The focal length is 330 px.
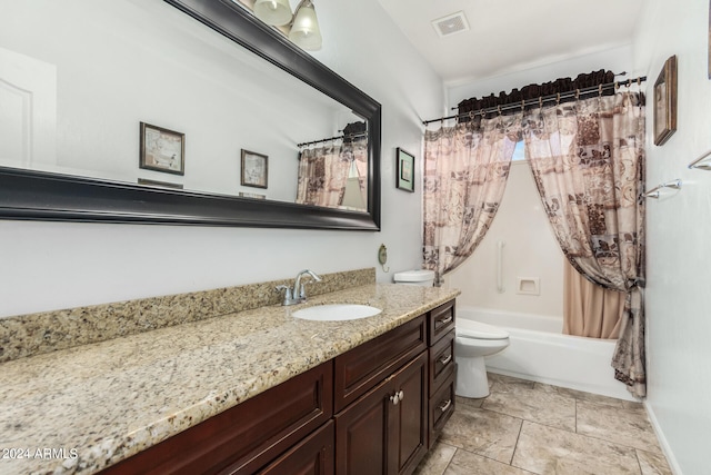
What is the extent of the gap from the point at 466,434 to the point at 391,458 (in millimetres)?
848

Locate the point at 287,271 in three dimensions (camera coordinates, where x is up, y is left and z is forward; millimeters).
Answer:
(-153, 304, 1485)

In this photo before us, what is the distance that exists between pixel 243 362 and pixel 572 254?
7.86 feet

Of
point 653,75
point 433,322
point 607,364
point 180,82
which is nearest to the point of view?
point 180,82

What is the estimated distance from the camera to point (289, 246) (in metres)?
1.50

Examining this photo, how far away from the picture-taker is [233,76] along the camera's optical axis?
1.24 meters

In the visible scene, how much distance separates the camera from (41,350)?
0.78 meters

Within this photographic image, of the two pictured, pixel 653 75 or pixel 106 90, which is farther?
pixel 653 75

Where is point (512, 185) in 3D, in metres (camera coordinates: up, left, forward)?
(0.54, -1.62, 3.45)

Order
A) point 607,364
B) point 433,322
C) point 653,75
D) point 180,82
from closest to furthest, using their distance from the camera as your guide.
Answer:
point 180,82, point 433,322, point 653,75, point 607,364

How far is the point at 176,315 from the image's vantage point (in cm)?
104

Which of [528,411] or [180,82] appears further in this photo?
[528,411]

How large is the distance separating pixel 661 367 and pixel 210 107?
2478mm

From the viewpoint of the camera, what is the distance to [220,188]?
1194 millimetres

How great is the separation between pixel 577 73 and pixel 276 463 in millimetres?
3402

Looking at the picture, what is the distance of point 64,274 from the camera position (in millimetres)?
834

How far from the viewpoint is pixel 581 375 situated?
92.7 inches

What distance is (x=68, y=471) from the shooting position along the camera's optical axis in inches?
16.1

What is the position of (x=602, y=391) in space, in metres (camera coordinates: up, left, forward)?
(-1.06, -1.70, 2.29)

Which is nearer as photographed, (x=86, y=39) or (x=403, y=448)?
(x=86, y=39)

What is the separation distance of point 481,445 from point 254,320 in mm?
1451

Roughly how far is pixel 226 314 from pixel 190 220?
352mm

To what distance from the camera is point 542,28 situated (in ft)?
7.96
